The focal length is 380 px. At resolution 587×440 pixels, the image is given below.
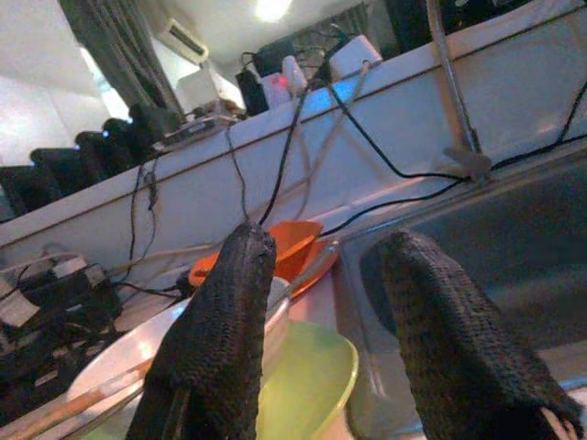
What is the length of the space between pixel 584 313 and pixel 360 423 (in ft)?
1.466

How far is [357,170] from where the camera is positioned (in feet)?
2.050

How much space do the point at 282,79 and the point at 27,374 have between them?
21.88 inches

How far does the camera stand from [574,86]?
58.0cm

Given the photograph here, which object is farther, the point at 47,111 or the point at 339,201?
the point at 47,111

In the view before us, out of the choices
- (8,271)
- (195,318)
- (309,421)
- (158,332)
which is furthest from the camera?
(8,271)

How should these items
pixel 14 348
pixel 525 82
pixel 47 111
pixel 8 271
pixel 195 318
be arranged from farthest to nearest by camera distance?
pixel 47 111 → pixel 8 271 → pixel 525 82 → pixel 14 348 → pixel 195 318

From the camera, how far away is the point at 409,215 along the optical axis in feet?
1.873

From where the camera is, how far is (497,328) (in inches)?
2.44

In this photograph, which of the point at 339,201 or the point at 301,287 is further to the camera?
the point at 339,201

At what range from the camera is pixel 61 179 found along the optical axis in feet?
2.325

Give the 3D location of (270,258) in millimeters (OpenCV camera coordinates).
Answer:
(-7, 10, 98)

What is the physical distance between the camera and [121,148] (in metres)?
0.695

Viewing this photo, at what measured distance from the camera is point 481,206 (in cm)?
53.8

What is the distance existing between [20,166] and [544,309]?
949mm

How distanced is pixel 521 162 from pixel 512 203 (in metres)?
0.107

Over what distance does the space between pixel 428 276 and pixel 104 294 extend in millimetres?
680

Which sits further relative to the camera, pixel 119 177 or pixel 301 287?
pixel 119 177

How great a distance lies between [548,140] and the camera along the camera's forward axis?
597 millimetres

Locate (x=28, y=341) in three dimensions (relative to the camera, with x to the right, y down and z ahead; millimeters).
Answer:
(-316, 144, 435)

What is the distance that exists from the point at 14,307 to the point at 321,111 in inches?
22.52

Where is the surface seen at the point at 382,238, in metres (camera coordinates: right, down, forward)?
(0.124, 0.027, 0.526)

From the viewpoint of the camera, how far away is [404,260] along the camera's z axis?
0.084 metres
